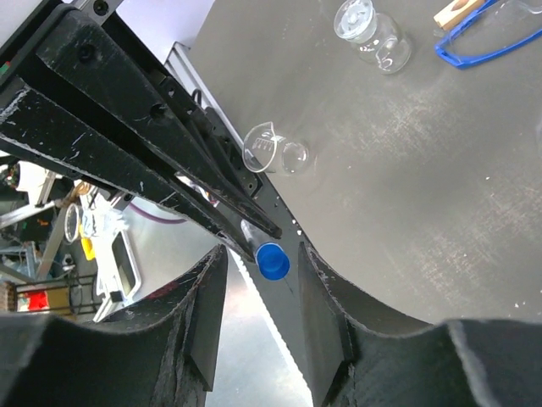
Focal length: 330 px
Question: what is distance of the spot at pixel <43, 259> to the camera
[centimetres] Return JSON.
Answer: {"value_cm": 310.5}

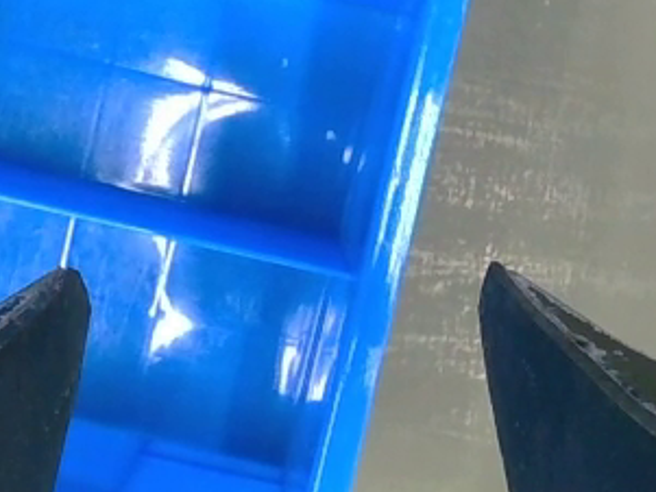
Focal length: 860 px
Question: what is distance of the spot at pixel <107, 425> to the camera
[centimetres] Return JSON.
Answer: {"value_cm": 30.2}

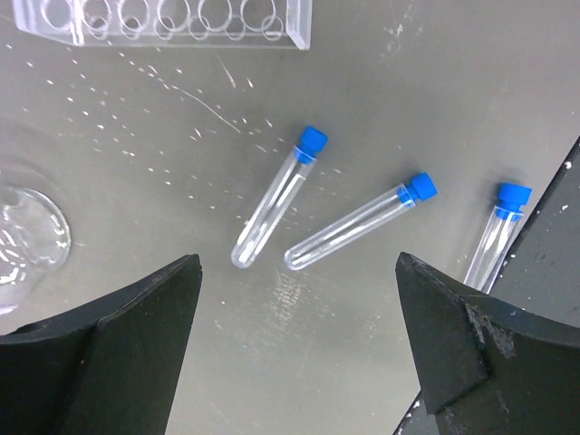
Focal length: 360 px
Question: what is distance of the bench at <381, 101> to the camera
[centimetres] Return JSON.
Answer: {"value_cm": 17.5}

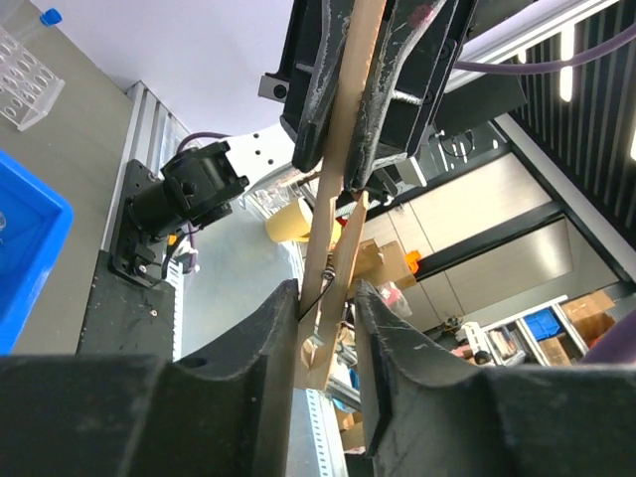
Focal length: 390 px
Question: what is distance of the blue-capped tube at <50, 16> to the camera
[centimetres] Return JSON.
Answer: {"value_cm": 38.4}

